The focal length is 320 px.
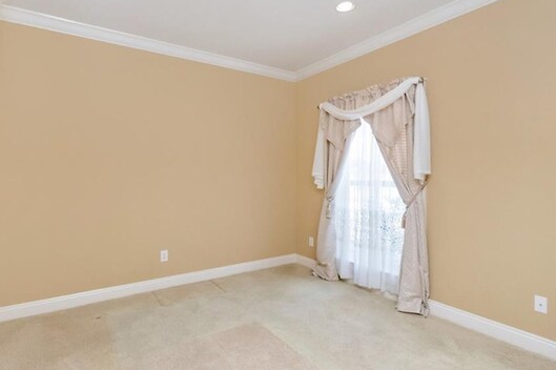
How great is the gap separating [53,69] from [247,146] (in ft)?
6.91

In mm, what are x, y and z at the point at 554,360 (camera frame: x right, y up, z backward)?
(1793, -1132, -2215)

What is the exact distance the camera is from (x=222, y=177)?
382 centimetres

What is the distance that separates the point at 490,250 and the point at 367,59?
212cm

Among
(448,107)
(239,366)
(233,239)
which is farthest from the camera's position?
(233,239)

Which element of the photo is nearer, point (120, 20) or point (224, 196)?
point (120, 20)

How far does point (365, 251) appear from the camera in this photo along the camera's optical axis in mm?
3466

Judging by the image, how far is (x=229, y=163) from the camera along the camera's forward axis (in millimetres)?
3879

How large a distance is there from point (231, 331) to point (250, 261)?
1.55 metres

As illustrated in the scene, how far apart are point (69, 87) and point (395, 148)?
120 inches

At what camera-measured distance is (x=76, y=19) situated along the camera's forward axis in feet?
9.04

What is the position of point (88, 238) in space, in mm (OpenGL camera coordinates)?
(-1774, -493, -3012)

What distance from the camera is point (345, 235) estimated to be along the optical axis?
3.68 metres

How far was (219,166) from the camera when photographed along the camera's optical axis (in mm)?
3796

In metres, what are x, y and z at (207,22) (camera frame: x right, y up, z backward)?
(-0.64, 1.48, -2.86)

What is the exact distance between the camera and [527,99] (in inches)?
90.6

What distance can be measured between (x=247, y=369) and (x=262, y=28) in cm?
278

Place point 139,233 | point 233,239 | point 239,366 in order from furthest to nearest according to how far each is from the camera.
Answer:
point 233,239 → point 139,233 → point 239,366

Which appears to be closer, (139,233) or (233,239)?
(139,233)

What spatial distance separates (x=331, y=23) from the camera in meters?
2.93

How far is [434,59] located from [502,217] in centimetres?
140

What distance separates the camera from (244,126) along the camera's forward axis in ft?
13.1

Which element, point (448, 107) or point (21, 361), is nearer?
point (21, 361)
